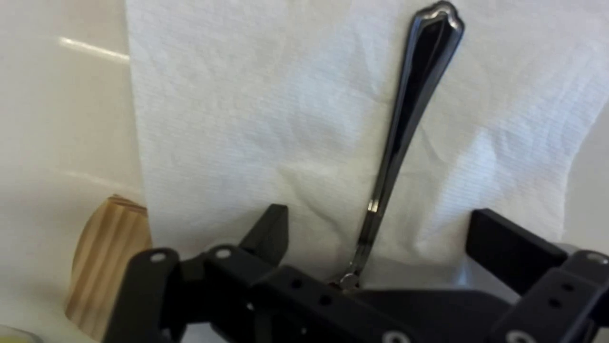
Please tell me the depth of the white napkin at (247, 119) as seen from the camera. Tell me briefly.
Answer: 5.4in from the camera.
How far from the camera would you say the surface at (415, 44) is? Tell me briefly.
Answer: About 5.0in from the camera.
Work out how far the surface at (341, 75) is from the camera's viewpoint. Answer in a sentence.
Answer: It's about 5.2in away.
Distance of the dark metal spoon at (409, 105) from camera < 8.9in? Write 1 for yes and 0 for no.
Answer: 1
